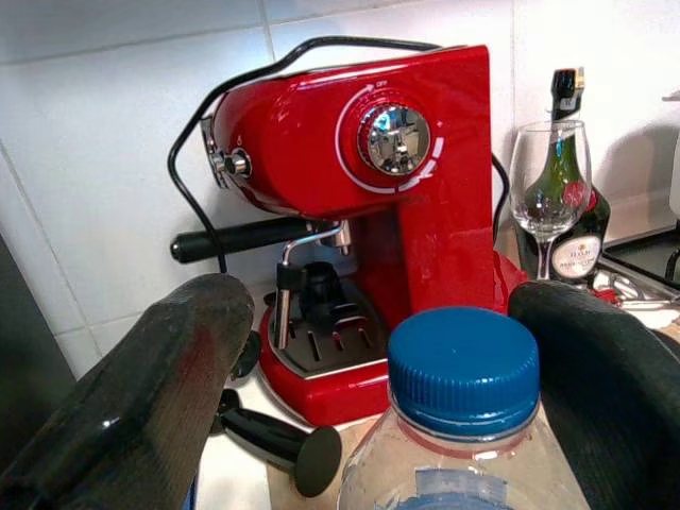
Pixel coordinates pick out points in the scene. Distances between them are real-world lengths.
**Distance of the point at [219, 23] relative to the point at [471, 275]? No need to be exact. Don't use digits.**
Thirty-six centimetres

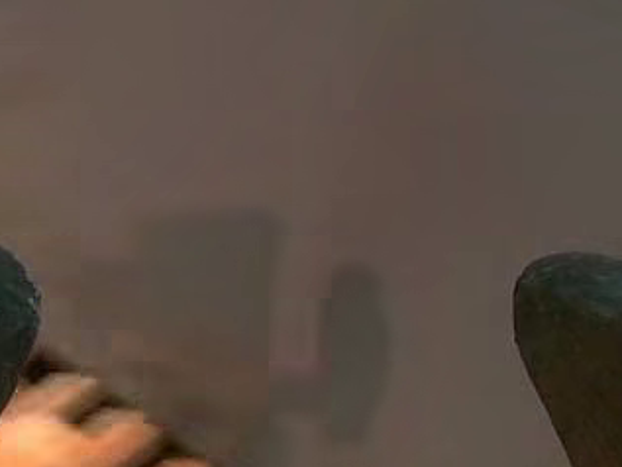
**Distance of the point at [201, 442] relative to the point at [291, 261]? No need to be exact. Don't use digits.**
Eleven centimetres

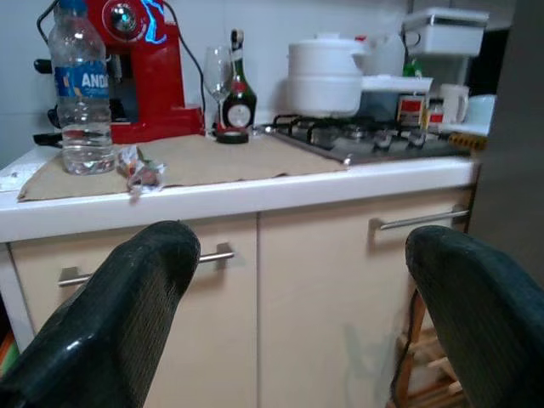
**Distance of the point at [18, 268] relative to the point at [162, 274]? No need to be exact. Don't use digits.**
Forty centimetres

